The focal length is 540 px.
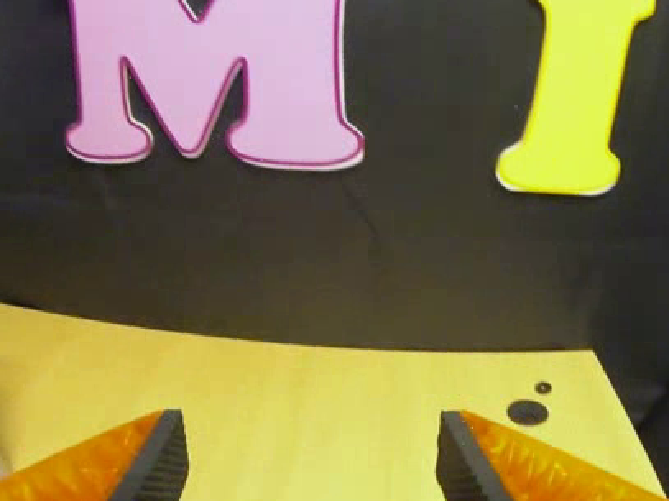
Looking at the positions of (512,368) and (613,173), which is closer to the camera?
(613,173)

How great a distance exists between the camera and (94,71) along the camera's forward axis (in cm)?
53.5

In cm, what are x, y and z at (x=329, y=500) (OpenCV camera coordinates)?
(-0.1, 30.7, 51.0)

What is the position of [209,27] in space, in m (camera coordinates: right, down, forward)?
(-0.133, -0.273, 0.509)

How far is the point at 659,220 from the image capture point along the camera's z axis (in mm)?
612

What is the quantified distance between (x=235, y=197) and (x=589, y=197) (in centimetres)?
44.2

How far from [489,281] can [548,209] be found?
137 mm

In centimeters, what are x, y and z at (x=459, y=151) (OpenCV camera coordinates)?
(14.4, -12.6, 58.1)

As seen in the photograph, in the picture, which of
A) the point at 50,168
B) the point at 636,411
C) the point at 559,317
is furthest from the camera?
the point at 636,411

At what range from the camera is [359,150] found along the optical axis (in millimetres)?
586

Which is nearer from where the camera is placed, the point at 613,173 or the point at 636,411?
the point at 613,173

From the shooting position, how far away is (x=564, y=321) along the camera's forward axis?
0.715 meters

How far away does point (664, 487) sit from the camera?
2.331 ft

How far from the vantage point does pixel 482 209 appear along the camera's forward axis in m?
0.622

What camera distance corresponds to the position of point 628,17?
0.478 metres

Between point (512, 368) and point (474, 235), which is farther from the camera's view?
point (512, 368)

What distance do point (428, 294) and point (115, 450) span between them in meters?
0.610

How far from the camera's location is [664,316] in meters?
0.702

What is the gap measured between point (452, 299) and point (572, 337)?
0.215 meters

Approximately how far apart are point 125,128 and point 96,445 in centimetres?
54.2

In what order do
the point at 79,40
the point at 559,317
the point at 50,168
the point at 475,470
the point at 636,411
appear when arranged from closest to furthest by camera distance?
the point at 475,470 → the point at 79,40 → the point at 50,168 → the point at 559,317 → the point at 636,411

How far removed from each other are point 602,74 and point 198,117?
1.555 ft

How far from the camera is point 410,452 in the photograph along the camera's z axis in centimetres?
58.2
